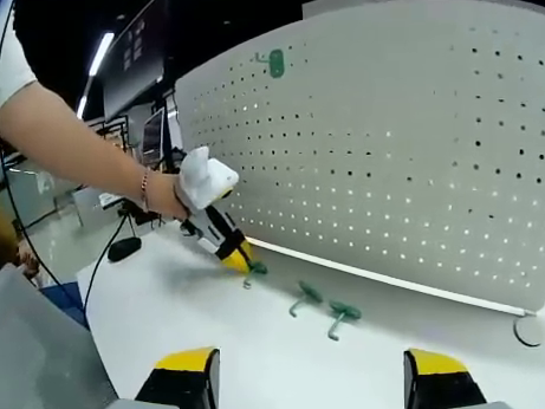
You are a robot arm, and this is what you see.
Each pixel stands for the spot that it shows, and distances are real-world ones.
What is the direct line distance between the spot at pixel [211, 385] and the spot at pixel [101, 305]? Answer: Approximately 41.9 cm.
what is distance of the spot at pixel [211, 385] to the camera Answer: Approximately 7.6 cm.
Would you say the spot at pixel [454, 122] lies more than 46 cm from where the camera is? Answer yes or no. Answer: No.
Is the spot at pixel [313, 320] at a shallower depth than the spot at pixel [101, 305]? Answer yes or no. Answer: Yes.
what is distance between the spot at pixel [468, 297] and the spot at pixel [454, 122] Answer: Approximately 22.2 cm.
